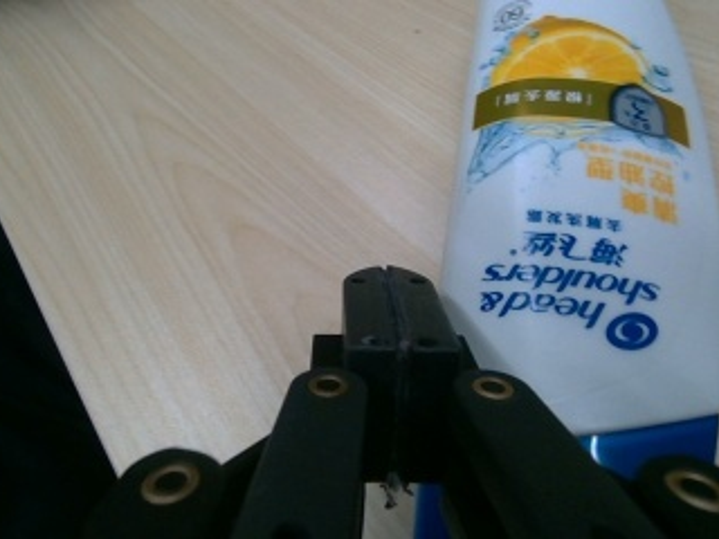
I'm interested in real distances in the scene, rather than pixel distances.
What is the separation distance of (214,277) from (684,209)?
0.425 feet

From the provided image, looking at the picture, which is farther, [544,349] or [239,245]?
[239,245]

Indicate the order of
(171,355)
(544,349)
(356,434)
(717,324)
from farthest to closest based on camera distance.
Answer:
(171,355)
(717,324)
(544,349)
(356,434)

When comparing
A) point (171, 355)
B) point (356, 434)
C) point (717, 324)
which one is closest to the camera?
point (356, 434)

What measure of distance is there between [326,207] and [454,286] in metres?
0.072

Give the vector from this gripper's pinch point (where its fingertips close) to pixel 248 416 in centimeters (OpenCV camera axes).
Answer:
(-3.3, 3.4, 1.9)

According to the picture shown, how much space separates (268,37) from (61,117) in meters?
0.101

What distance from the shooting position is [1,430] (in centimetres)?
22.6

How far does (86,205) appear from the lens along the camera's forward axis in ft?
0.601

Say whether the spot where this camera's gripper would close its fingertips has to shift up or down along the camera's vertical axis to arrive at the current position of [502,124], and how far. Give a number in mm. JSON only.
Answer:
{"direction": "up", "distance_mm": 44}

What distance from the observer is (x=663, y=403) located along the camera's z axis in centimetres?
9.0

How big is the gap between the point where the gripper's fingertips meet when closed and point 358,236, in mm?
44

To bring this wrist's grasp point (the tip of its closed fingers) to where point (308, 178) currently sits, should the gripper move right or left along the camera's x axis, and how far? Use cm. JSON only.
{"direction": "left", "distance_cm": 2.1}

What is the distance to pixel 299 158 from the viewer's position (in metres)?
0.174

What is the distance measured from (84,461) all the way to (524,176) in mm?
238

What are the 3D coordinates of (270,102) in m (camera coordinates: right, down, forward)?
(-0.035, -0.067, 0.192)

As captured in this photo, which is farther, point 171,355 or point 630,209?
point 171,355

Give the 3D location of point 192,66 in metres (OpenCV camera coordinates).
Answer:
(-0.075, -0.091, 0.214)

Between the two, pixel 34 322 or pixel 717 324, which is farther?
pixel 34 322

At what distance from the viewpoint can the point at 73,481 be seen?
22.6 cm

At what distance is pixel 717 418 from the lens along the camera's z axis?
107 millimetres

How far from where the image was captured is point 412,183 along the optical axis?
16.0 cm

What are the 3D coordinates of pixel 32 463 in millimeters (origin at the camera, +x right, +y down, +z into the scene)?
(-156, 93, 224)

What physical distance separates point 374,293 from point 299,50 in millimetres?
150

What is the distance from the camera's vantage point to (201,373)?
0.460 ft

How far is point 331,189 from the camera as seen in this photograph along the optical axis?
0.542 ft

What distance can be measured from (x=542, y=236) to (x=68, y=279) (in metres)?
0.154
